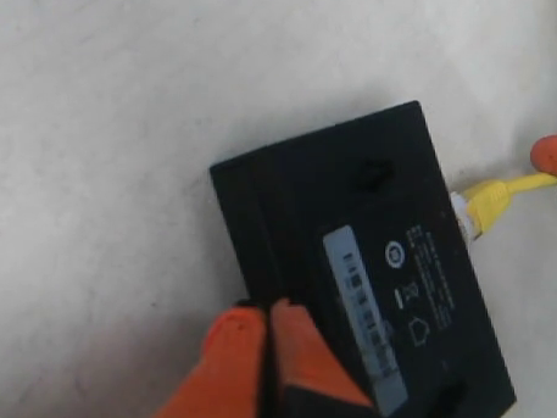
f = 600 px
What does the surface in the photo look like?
It is a plain, pale grey surface with faint marks on it.
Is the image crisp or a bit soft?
A bit soft and blurry
Which is further off, pixel x=365, y=332 or pixel x=290, y=29?
pixel x=290, y=29
From pixel x=396, y=285, how far is the small flat black network box at x=299, y=212?
about 3.1 cm
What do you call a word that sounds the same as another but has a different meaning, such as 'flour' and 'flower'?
It is called a homophone.
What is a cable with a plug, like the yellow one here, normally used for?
It is normally used to connect a device so it can carry data or power.
How far is pixel x=396, y=285 from me, looking through this camera?
about 13.6 cm
